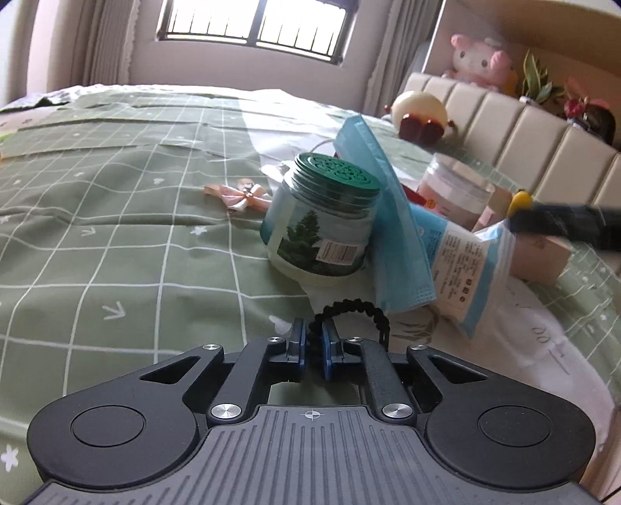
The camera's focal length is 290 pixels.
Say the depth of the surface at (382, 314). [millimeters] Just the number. 165
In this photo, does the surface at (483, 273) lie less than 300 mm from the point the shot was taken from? Yes
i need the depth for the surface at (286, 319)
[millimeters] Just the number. 174
